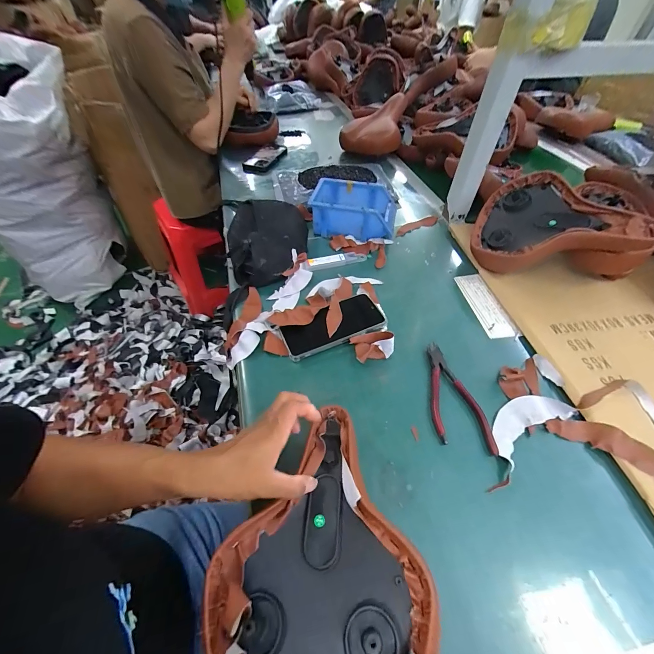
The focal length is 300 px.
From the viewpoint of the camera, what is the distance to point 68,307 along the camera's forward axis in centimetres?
161.1

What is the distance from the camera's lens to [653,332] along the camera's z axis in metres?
0.495

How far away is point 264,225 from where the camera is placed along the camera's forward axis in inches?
25.37

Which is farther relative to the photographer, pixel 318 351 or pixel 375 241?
pixel 375 241

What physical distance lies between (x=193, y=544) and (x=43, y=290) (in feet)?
6.193

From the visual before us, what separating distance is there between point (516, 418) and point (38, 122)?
5.483ft

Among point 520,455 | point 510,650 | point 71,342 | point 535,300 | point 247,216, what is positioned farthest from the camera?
point 71,342

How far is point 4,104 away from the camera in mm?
1073

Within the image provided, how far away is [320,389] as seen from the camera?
427 millimetres

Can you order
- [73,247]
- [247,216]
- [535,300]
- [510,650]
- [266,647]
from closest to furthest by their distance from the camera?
[266,647] < [510,650] < [535,300] < [247,216] < [73,247]

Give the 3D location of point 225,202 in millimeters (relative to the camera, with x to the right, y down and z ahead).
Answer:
(-259, -318, 768)

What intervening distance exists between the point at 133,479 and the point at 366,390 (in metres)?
0.283

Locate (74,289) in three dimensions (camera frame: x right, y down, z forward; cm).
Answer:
(-137.6, -20.6, 164.3)

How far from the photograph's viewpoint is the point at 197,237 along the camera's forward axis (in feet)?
4.075

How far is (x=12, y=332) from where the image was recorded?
157.5cm

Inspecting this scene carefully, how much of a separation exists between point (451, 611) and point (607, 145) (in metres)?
1.406

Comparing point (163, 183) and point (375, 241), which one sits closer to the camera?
point (375, 241)

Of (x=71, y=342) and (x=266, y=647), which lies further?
(x=71, y=342)

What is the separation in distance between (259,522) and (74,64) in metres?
2.793

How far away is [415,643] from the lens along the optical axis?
0.728 ft

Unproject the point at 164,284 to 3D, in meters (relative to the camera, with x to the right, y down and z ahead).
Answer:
(-0.864, -0.228, 1.600)

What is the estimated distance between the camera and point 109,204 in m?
1.516

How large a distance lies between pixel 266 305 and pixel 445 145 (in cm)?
77.3
